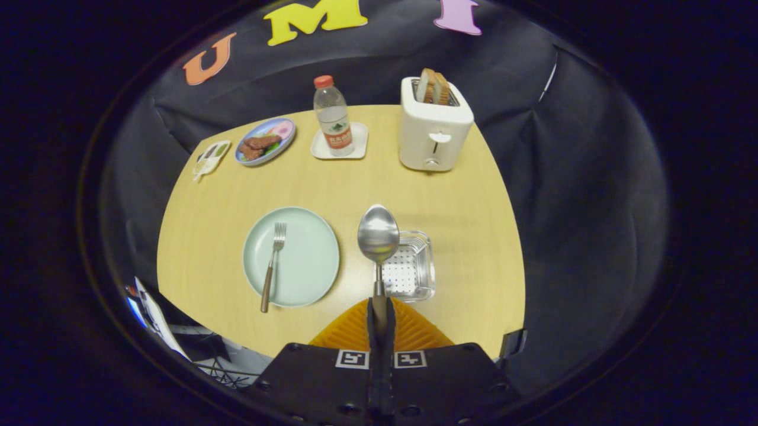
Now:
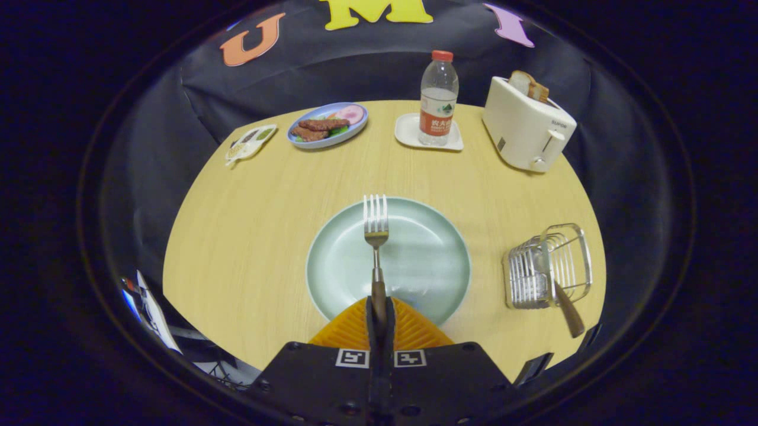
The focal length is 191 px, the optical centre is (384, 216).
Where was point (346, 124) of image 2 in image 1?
[277, 141]
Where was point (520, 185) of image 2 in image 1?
[412, 185]
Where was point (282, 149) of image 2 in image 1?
[232, 166]
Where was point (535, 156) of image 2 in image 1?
[426, 158]
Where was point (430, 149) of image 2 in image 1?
[337, 159]
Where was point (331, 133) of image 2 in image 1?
[266, 150]
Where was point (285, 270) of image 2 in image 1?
[235, 259]
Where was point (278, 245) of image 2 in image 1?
[231, 242]
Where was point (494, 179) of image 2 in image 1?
[386, 182]
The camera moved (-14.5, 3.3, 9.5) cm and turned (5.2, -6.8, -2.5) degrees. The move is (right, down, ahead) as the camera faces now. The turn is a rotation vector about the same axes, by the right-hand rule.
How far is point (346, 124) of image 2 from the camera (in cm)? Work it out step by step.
Same point in image 1: (277, 141)
Lens distortion: too large to triangulate
Depth by eye ≈ 38.6 cm
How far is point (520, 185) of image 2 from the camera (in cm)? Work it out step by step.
Same point in image 1: (412, 185)
Lens distortion: too large to triangulate
Depth by eye ≈ 28.9 cm
